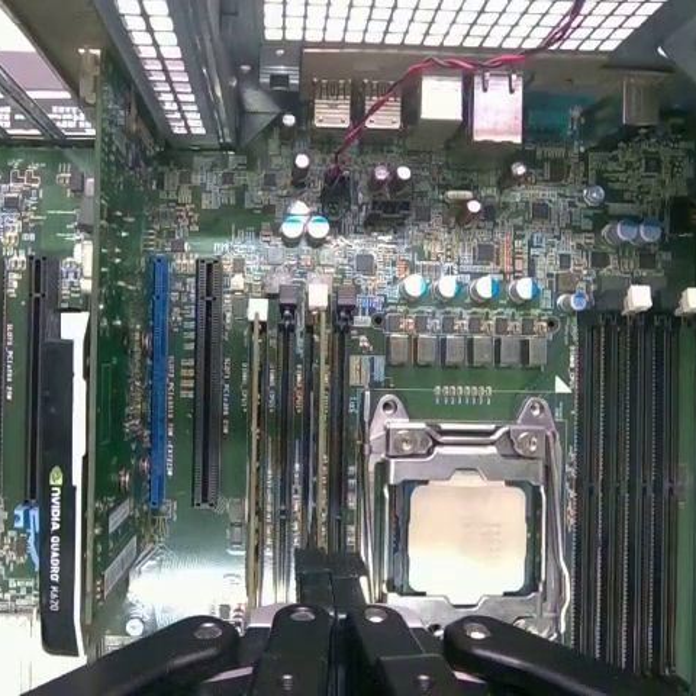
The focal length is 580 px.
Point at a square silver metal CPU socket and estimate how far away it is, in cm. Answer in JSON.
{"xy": [461, 522], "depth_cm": 20.9}
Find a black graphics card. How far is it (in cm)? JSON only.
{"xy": [63, 493], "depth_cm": 14.4}
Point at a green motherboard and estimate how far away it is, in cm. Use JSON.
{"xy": [192, 218], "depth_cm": 21.5}
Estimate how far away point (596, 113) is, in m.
0.21
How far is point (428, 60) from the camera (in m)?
0.18
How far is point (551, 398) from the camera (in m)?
0.22
